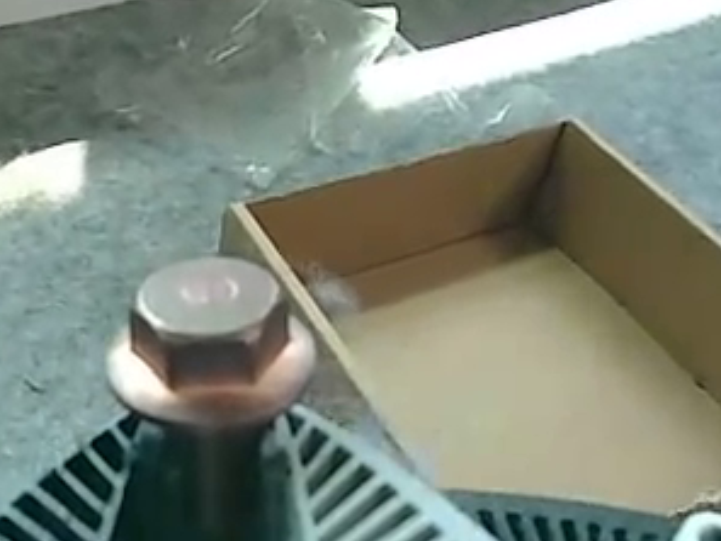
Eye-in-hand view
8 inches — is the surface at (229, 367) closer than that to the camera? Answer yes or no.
Yes.

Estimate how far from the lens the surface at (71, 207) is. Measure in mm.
The camera is 419 millimetres from the surface at (71, 207).

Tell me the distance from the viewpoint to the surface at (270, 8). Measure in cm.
Around 54.0 centimetres.

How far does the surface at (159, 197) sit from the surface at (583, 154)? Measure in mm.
Estimated: 165 millimetres.

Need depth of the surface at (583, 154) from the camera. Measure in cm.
The camera is 42.2 centimetres from the surface at (583, 154).

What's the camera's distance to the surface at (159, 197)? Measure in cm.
43.3 centimetres.

